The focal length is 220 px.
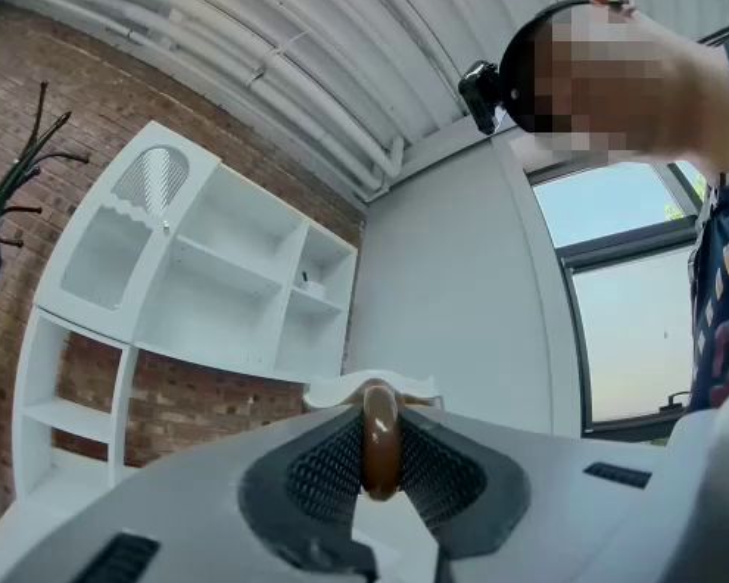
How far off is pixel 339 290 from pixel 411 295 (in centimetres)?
38.7

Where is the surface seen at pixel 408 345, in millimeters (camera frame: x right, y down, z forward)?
(218, 267, 1064)

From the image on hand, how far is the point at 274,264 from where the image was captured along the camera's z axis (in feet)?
3.15

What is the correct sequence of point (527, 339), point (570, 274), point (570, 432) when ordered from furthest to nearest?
point (570, 274) → point (527, 339) → point (570, 432)

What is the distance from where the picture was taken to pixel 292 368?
0.98 metres

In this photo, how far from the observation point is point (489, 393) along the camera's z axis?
731mm

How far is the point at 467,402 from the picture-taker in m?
0.78

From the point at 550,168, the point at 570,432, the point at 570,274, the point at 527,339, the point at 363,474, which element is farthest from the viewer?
the point at 550,168

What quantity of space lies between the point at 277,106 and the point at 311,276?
37.63 inches

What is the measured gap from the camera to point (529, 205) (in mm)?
858

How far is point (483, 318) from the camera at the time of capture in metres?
0.86

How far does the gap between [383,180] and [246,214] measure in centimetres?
95.3

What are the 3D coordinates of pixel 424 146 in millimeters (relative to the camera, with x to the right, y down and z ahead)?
(416, -1043, 1397)

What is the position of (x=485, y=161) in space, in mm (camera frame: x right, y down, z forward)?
(721, -805, 1135)

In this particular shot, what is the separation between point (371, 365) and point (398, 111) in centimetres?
166.7

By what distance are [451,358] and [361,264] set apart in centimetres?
91.0

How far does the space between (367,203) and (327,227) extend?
0.51m

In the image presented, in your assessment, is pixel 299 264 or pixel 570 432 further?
pixel 299 264

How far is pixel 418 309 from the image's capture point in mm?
1098

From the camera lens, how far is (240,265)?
68.7 cm

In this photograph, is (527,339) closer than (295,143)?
Yes

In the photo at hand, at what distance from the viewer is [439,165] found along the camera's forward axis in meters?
1.39

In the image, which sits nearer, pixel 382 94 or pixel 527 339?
pixel 527 339
